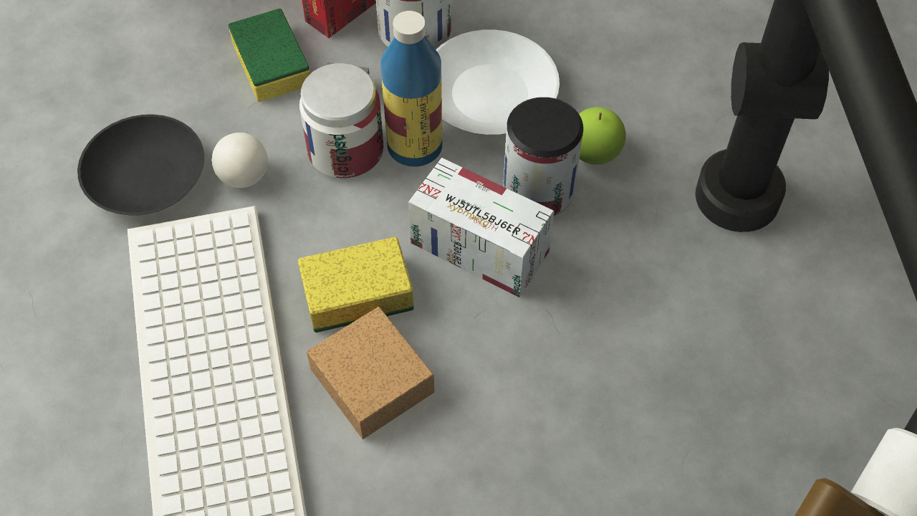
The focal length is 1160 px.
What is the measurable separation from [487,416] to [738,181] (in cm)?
34.0

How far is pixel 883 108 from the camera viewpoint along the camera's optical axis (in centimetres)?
87.0

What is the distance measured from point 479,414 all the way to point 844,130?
0.52m

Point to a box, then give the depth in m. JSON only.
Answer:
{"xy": [371, 372], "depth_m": 1.053}

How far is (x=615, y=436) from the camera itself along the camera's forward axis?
1.06 metres

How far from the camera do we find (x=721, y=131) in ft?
4.10

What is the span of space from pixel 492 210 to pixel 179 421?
348 millimetres

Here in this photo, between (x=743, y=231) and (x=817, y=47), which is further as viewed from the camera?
(x=743, y=231)

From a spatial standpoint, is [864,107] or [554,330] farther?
[554,330]

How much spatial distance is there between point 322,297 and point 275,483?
0.592 ft

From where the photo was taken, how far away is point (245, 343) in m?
1.09

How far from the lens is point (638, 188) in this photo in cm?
121.0

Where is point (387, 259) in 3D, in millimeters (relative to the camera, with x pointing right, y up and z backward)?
(-69, -2, -1117)

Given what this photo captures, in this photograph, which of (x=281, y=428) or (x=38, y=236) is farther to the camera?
(x=38, y=236)

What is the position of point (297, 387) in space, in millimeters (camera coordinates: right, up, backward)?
(-151, -121, -1087)

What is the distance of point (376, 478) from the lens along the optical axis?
1.04 metres

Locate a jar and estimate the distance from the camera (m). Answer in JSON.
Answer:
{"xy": [342, 120], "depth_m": 1.136}

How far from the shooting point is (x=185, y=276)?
1.13 m

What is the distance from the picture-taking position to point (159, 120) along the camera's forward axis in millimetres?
1227
